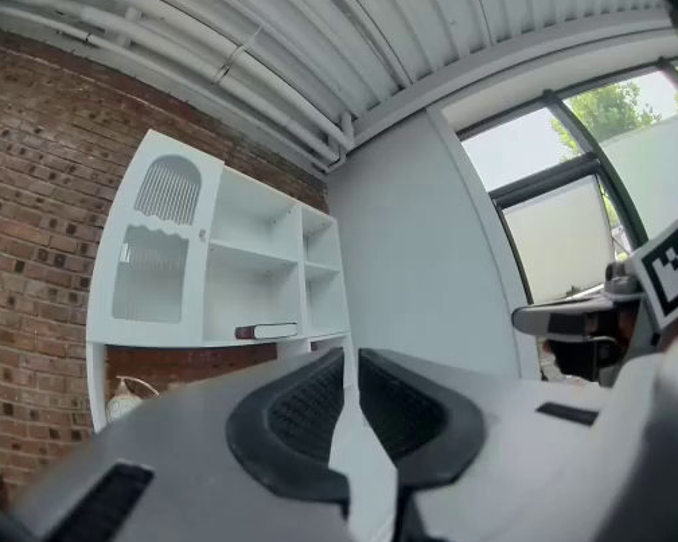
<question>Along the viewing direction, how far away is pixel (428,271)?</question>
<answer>~1147 millimetres</answer>
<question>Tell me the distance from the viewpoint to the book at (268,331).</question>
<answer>~650 millimetres</answer>
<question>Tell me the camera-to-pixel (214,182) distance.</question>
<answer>~630 millimetres</answer>
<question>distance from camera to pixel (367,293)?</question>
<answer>~1400 millimetres</answer>
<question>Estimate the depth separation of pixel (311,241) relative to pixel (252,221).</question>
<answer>~279 millimetres</answer>
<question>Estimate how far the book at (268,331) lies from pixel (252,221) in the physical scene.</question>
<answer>~637 millimetres</answer>
